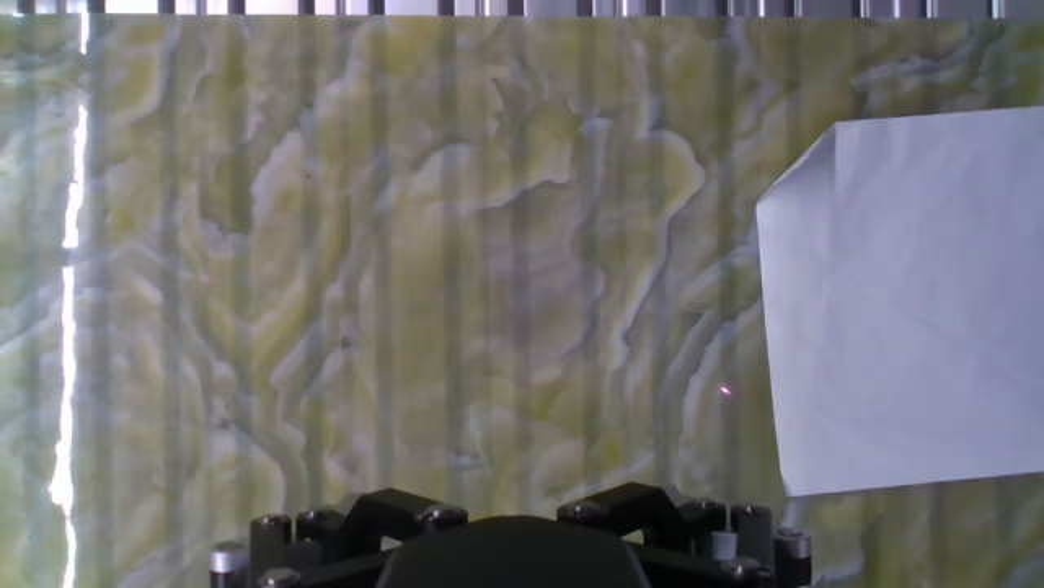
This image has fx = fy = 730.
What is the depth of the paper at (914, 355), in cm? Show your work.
True size ≈ 21.0 cm
Opposite edges: (896, 120), (924, 483)
Apparent size = sqrt((924 - 896)^2 + (483 - 120)^2) = 364 px
Distance from the camera = focal length * true size / apparent size = 730 * 21.0 / 364 = 42.1 cm
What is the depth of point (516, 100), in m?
0.425
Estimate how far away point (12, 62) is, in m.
0.418
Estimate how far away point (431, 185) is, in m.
0.424
